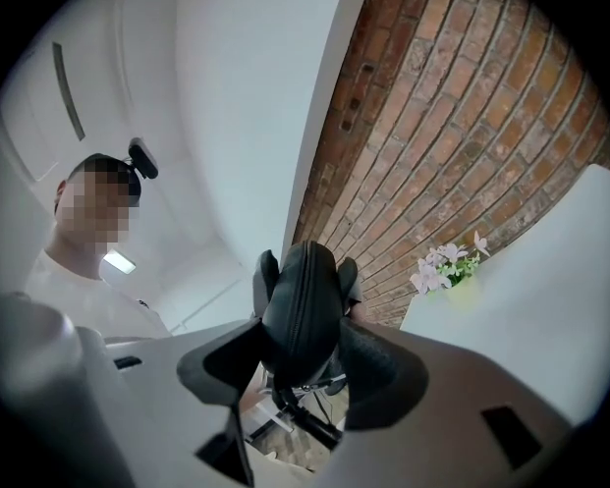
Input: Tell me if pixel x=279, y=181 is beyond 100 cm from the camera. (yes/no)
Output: no
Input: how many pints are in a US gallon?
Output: 8 pints
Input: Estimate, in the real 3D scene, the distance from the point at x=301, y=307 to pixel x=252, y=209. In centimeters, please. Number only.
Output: 92.4
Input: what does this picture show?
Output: A fisheye view from a gripper holding a black, rounded object with a seam, with a person on the left and a brick wall behind.
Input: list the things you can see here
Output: A black rounded object, gripper fingers, a person in a white top, a brick wall, a white surface and a small pot of pink flowers.
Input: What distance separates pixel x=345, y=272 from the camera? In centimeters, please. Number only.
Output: 11.9
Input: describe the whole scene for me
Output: The camera looks out past a gripper that has a black seamed object between its dark fingers. A person in a white top with something dark on their head stands on the left under a white ceiling. On the right there's a red brick wall and a white surface with a small pot of pink flowers.
